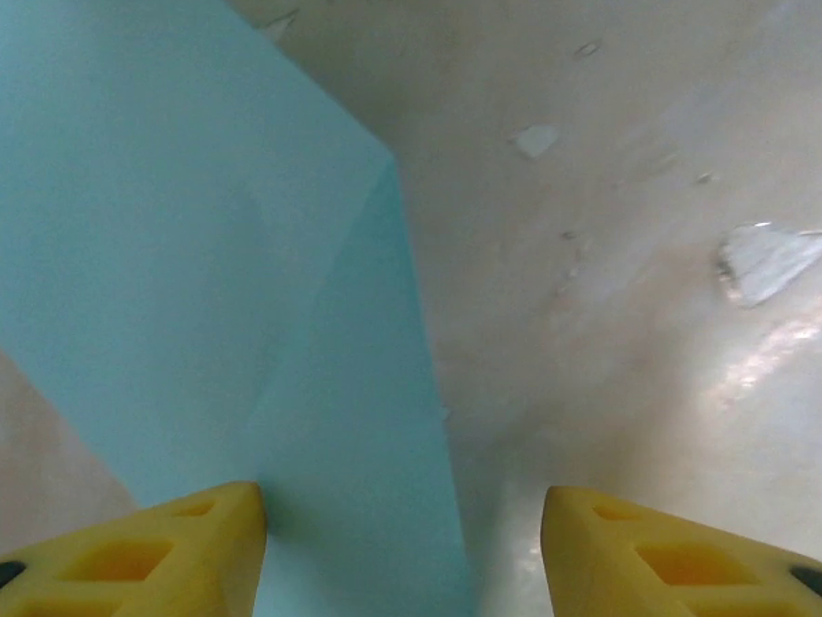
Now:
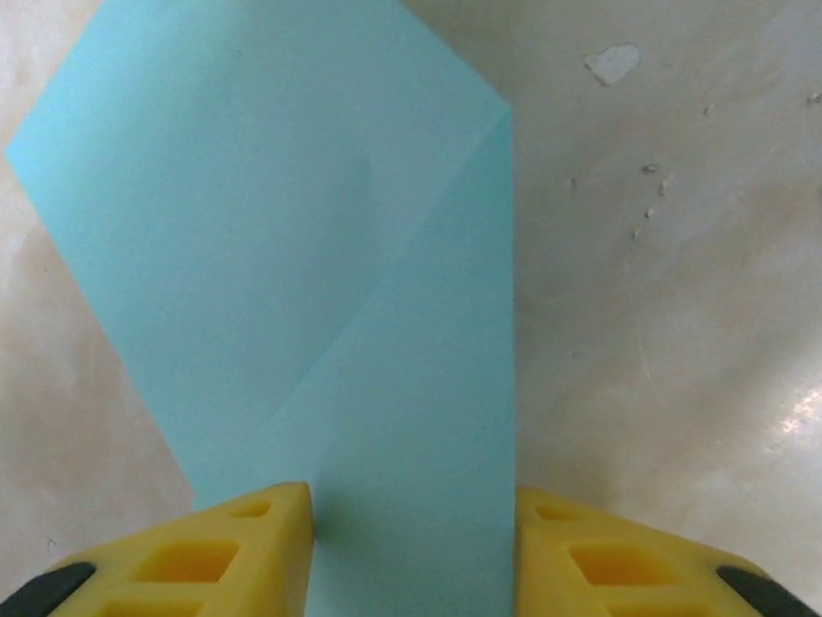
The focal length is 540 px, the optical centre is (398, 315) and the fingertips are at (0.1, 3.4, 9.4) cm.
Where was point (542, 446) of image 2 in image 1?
[485, 483]
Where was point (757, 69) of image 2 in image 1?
[655, 151]
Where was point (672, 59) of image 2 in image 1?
[584, 139]
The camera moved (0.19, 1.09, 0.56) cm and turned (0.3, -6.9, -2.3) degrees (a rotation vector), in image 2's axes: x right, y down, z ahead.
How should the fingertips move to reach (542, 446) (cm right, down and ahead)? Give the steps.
In image 1: (485, 483)
Lens distortion: small
With the camera's turn undone = (485, 483) rotated by (-0.3, 6.9, 2.3) degrees = (546, 495)
Shift in y = 495 - 446 = 49 px
Pixels from centre = 495 - 315 = 180 px
Depth = (focal length * move down - pixels from centre * move ahead) / shift = (540 * 1.09 - 180 * 0.56) / 49 = (588.6 - 100.8) / 49 = 487.8 / 49 = 10.0 cm
Right of the camera = (x - centre x) * depth / focal length = (542 - 398) * 10.0 / 540 = 2.7 cm
Down from the camera = (y - centre y) * depth / focal length = (446 - 315) * 10.0 / 540 = 2.4 cm
From the fingertips = (right, down, depth) - fingertips = (2.7, 2.4, 10.0) - (0.1, 3.4, 9.4) = (2.6, -1.0, 0.6) cm
Between the fingers? maybe
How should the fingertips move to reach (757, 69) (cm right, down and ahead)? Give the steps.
In image 1: (655, 151)
Lens distortion: small
With the camera's turn undone = (655, 151) rotated by (-0.3, 6.9, 2.3) degrees = (747, 155)
Shift in y = 155 - 69 = 86 px
Pixels from centre = 155 - 315 = -160 px
Depth = (focal length * move down - pixels from centre * move ahead) / shift = (540 * 1.09 - (-160) * 0.56) / 86 = (588.6 - (-89.6)) / 86 = 678.2 / 86 = 7.9 cm
Right of the camera = (x - centre x) * depth / focal length = (757 - 398) * 7.9 / 540 = 5.3 cm
Down from the camera = (y - centre y) * depth / focal length = (69 - 315) * 7.9 / 540 = -3.6 cm
From the fingertips = (right, down, depth) - fingertips = (5.3, -3.6, 7.9) - (0.1, 3.4, 9.4) = (5.2, -7.0, -1.5) cm
Between the fingers? no
